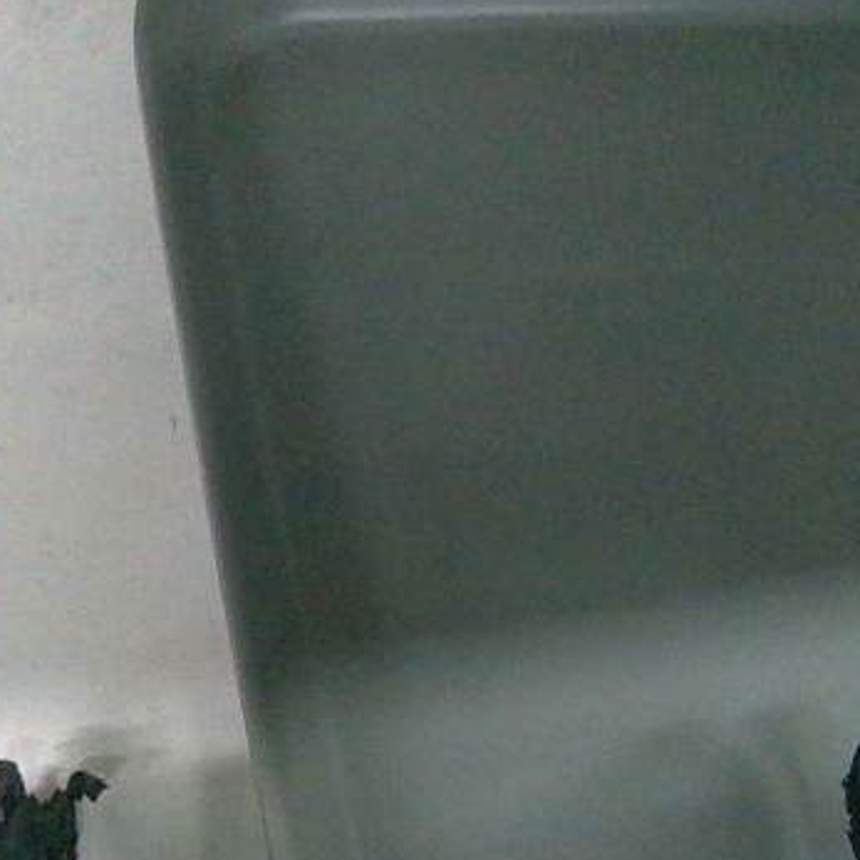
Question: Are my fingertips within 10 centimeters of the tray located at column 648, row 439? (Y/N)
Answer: Y

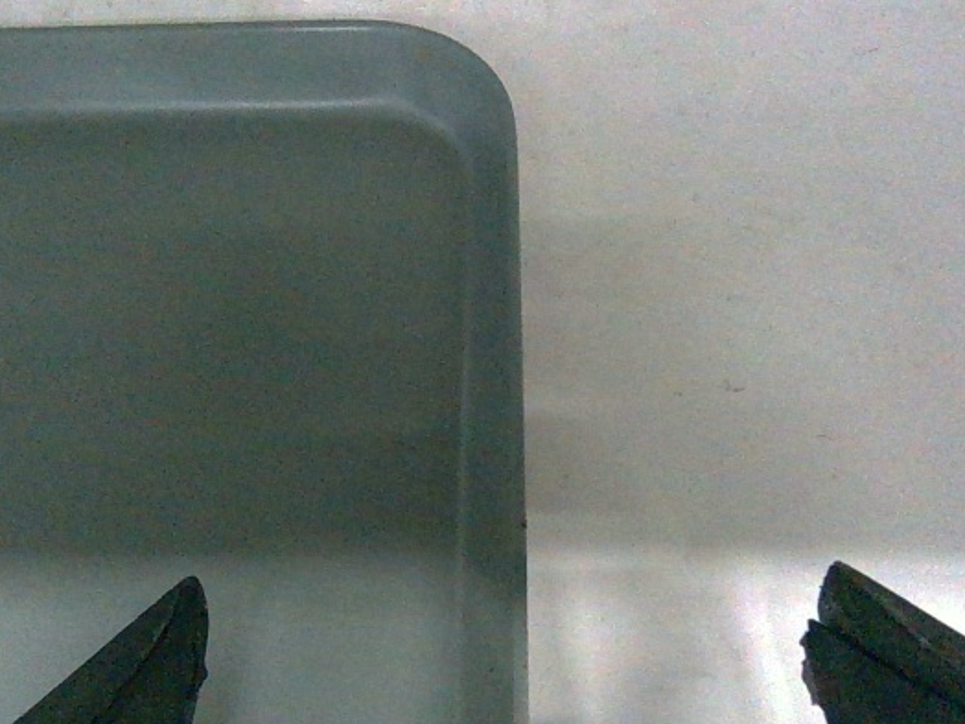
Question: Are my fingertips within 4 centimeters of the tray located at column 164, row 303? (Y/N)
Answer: N

